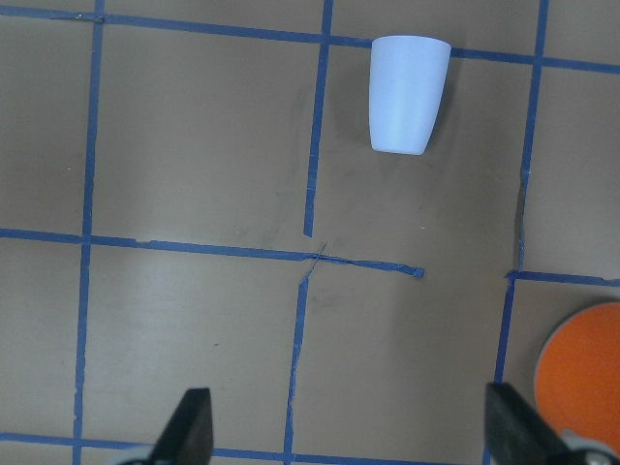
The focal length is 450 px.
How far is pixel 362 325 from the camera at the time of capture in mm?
515

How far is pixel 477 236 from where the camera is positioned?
1.679 ft

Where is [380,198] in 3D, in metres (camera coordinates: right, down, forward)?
(0.077, -0.041, 0.505)

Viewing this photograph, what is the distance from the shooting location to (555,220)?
0.51 meters

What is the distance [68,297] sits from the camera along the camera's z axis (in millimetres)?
502

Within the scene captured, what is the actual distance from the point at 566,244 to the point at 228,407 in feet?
1.41

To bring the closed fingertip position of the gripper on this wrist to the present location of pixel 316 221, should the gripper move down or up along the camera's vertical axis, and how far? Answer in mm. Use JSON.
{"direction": "up", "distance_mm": 72}

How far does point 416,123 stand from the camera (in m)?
0.44

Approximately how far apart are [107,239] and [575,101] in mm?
546

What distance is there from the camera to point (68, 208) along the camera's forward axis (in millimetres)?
495

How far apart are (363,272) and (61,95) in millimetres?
383

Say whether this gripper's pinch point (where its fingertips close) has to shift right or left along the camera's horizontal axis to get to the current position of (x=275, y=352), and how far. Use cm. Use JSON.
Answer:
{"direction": "left", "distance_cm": 5.3}

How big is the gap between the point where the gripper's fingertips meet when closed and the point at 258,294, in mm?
356

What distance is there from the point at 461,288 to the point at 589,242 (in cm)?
15.6

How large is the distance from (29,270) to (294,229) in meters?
0.30

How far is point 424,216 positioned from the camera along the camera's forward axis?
508 mm

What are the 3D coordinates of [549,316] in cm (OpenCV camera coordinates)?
(27.6, 9.5, 52.1)

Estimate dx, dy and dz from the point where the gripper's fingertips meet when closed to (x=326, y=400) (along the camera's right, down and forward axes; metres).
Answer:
(0.006, 0.135, 0.360)

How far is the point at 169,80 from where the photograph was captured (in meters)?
0.49

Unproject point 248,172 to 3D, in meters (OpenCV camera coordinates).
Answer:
(-0.070, -0.068, 0.498)

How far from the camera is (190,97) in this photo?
490 millimetres

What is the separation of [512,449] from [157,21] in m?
0.51

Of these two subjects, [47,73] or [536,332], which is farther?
[536,332]
